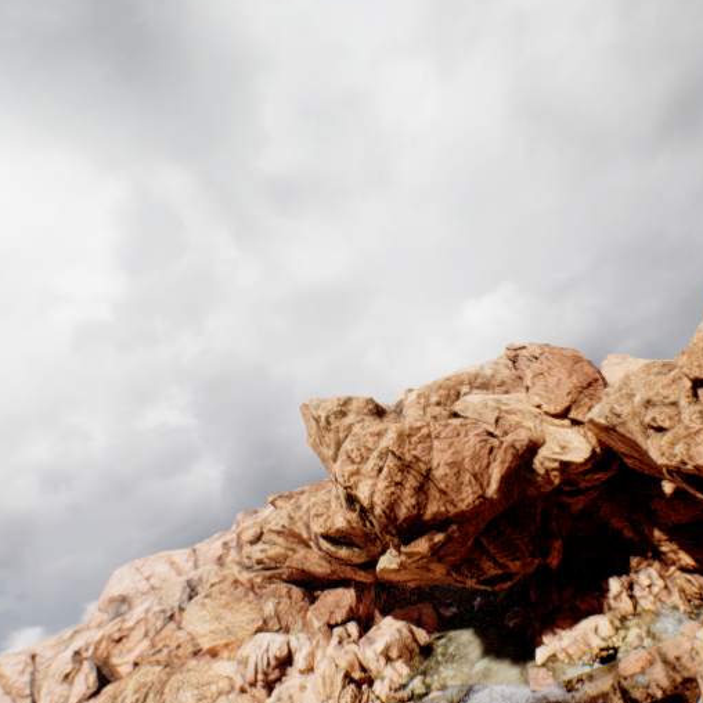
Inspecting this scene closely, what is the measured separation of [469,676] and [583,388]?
145 ft

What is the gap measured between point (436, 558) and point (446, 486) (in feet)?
38.1

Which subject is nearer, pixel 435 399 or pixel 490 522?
pixel 490 522

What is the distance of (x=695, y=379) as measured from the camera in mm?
32401

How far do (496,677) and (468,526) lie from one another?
2459 centimetres

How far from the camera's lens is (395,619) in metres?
79.7

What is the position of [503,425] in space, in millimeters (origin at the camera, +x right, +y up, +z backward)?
(20849, -10262, -58940)

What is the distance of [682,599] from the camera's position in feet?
180

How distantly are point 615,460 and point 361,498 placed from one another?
34733mm

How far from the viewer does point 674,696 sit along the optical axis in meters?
38.7

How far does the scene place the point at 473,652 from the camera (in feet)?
223

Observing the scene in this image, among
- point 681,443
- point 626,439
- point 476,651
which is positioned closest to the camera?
point 681,443

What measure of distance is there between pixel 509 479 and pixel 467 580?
54.6ft

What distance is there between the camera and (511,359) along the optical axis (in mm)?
75672

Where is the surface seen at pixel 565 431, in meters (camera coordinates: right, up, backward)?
(28.83, -10.86, -57.38)

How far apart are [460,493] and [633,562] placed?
99.7ft

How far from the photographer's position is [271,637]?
82.1 meters

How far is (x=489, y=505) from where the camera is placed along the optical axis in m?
51.1

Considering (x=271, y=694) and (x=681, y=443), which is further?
(x=271, y=694)

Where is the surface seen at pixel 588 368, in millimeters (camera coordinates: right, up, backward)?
(34978, -2779, -62230)

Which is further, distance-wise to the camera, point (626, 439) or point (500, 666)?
point (500, 666)

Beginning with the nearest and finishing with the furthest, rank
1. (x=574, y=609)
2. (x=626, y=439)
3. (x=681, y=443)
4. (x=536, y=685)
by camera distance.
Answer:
(x=681, y=443) < (x=626, y=439) < (x=536, y=685) < (x=574, y=609)

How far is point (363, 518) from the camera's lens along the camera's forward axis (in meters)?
56.9
